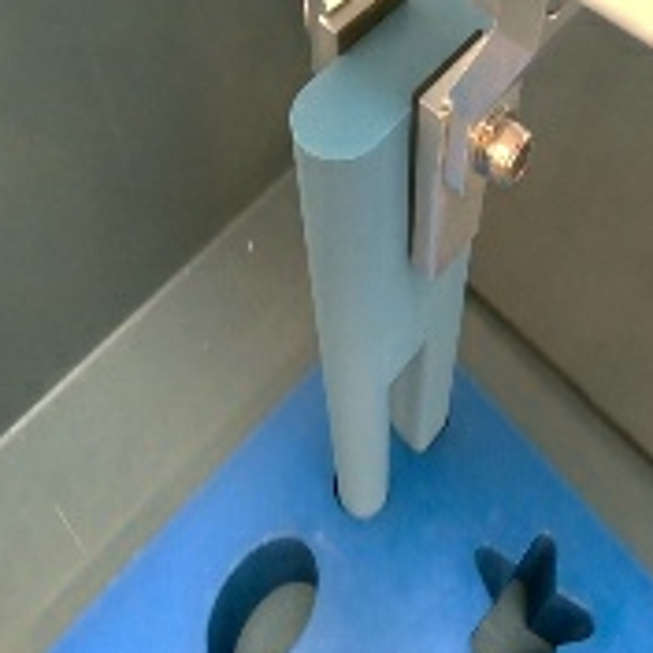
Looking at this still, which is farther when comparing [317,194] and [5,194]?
[5,194]

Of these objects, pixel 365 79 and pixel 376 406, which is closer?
pixel 365 79

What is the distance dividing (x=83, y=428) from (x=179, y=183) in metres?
0.108

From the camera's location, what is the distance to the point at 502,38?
0.105 metres

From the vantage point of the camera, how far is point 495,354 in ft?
1.020

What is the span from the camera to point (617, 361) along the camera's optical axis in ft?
0.916

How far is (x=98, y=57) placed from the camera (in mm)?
269

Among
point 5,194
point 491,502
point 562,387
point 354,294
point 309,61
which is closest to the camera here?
point 354,294

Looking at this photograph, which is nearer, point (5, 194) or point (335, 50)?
point (335, 50)

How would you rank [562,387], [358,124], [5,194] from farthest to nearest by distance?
[562,387] > [5,194] > [358,124]

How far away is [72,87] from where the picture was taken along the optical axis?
0.266 m

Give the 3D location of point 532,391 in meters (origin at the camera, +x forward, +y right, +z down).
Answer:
(0.301, 0.110, 0.026)

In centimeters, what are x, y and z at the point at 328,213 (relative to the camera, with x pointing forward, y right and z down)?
(12.3, 0.1, -1.8)

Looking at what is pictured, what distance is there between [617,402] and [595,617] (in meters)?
0.103

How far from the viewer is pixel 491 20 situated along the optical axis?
0.124m

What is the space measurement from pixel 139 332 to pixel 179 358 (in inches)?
1.07

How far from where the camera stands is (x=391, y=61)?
4.83 inches

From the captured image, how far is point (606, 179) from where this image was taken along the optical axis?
10.85 inches

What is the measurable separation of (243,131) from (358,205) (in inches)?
9.07

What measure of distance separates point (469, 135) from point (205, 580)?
0.540ft

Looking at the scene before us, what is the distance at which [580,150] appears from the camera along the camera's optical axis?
0.282 meters

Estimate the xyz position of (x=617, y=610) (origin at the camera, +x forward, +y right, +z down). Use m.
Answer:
(0.207, 0.108, 0.080)

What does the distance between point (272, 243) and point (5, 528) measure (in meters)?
0.174
